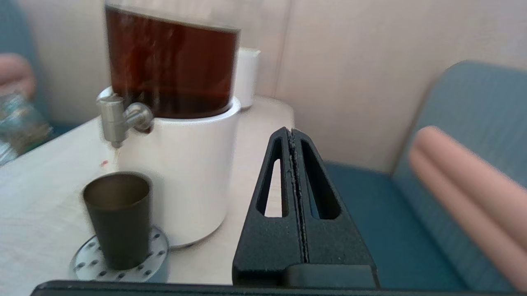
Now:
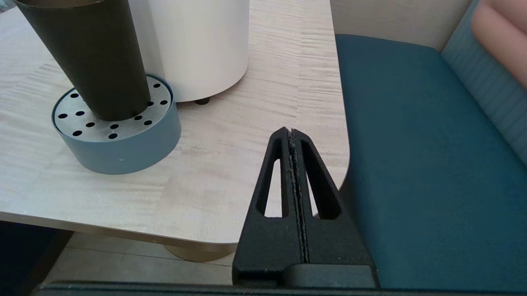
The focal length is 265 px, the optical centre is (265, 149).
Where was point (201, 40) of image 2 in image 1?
[194, 204]
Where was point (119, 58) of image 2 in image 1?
[138, 230]
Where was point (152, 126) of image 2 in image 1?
[151, 276]
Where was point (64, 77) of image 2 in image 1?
[76, 216]
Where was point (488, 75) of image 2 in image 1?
[427, 202]
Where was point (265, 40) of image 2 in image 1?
[242, 185]
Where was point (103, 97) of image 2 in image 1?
[120, 254]
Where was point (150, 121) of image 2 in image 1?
[149, 271]
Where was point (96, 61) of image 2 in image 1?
[123, 233]
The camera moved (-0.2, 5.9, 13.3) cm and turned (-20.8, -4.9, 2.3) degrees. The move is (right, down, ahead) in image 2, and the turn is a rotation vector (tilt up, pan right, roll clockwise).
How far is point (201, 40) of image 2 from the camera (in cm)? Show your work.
In image 1: (194, 204)
Lens distortion: small
Without the rotation = (194, 204) rotated by (20.8, 4.9, -2.3) degrees = (219, 109)
Disparity in y = 109 - 40 = 69 px
Pixels from centre = 109 - 149 = -40 px
Depth = (focal length * move down - pixels from centre * move ahead) / disparity = (265 * 5.9 - (-40) * 13.3) / 69 = (1563.5 - (-532)) / 69 = 2095.5 / 69 = 30.4 cm
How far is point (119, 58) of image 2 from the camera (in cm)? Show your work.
In image 1: (138, 230)
Lens distortion: small
Without the rotation = (138, 230) rotated by (20.8, 4.9, -2.3) degrees = (171, 134)
Disparity in y = 134 - 58 = 76 px
Pixels from centre = 134 - 149 = -15 px
Depth = (focal length * move down - pixels from centre * move ahead) / disparity = (265 * 5.9 - (-15) * 13.3) / 76 = (1563.5 - (-199.5)) / 76 = 1763 / 76 = 23.2 cm
